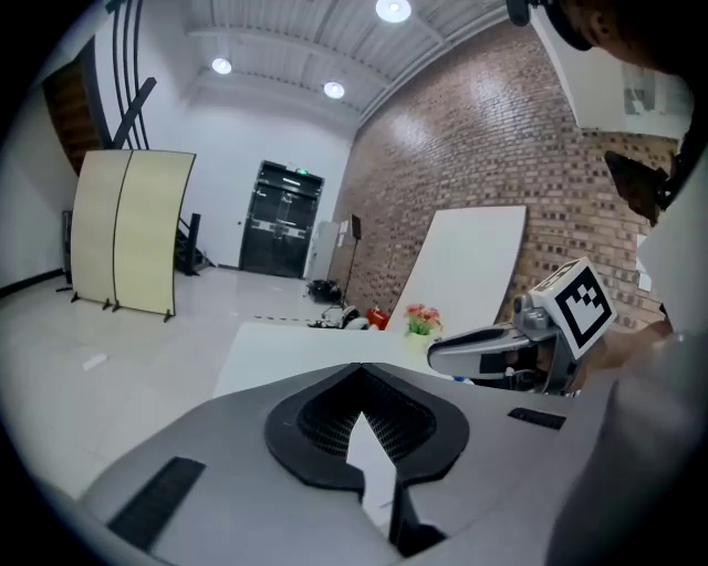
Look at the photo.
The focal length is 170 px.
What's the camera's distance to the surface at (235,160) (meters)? About 3.444 m
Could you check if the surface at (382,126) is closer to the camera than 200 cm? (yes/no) No
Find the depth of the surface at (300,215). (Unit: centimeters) About 480.4 cm
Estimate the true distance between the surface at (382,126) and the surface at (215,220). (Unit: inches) About 194.2 in
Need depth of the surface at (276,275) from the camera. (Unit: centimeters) About 488.9 cm
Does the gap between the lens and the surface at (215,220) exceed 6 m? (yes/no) No
